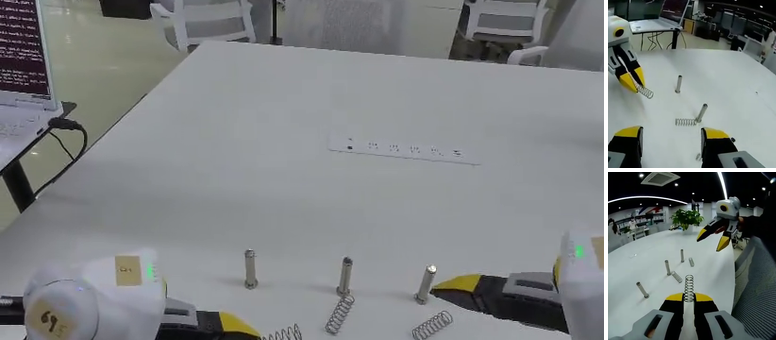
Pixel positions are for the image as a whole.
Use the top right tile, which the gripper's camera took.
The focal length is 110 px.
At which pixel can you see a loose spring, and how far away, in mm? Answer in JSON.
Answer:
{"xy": [685, 122], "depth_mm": 265}

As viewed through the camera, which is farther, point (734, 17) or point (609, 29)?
point (734, 17)

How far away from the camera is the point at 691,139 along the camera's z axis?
0.751 ft

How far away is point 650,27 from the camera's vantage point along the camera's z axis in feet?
1.591

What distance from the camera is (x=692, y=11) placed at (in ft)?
16.082

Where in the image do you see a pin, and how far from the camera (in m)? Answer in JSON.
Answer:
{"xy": [701, 112], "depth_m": 0.254}

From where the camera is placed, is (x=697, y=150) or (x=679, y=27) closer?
(x=697, y=150)

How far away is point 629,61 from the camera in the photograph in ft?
0.721

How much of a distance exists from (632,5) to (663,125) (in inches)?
242.11

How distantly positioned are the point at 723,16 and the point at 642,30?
5.626 meters

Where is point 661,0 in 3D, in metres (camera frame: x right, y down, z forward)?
(-1.348, -4.409, 4.363)

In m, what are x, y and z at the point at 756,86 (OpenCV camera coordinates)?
(0.347, 0.014, 0.517)

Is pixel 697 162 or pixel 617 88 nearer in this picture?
pixel 697 162

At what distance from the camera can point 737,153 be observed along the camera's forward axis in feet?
0.207

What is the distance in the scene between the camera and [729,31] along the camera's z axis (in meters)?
4.833

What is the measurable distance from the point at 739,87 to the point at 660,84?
0.344 meters

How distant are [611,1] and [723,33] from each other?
6.038 m

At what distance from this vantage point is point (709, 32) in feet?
15.829

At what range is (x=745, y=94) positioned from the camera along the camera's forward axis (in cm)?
43.0
